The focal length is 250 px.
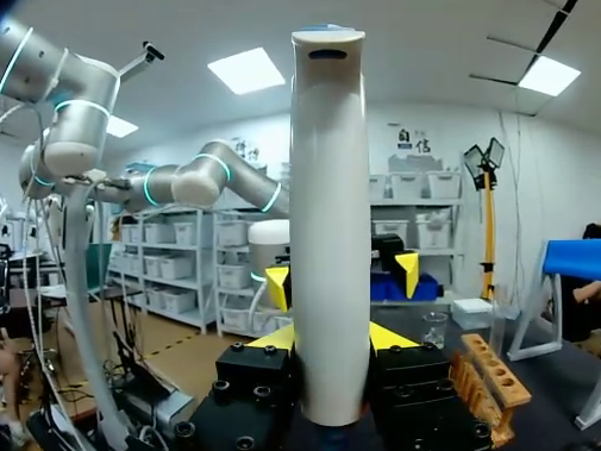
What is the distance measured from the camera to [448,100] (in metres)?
2.253

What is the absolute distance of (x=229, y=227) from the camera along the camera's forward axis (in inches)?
92.54

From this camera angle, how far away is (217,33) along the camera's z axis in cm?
154.4

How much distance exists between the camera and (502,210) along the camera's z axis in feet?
6.762

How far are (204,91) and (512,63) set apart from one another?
125.24 inches

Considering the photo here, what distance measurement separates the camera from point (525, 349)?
336mm

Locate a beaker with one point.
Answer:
(433, 330)

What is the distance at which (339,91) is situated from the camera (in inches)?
2.83

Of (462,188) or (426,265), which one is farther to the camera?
(426,265)

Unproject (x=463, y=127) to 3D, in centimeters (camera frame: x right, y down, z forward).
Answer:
(179.9, -114.1, 225.3)

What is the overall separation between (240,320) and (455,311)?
2073 millimetres

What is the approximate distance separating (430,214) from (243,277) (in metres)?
1.812

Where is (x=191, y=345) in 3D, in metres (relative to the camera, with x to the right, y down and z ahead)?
(-1.123, 1.158, 2.120)

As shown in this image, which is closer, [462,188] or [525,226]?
[462,188]

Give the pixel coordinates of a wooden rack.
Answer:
[490,396]

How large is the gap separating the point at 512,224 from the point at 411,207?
1238mm

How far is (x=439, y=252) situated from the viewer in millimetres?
1802

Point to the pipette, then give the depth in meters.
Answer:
(330, 229), 0.072 meters

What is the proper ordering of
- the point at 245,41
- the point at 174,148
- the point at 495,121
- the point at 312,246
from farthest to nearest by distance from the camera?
the point at 174,148 → the point at 495,121 → the point at 245,41 → the point at 312,246

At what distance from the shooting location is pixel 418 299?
5.820 ft
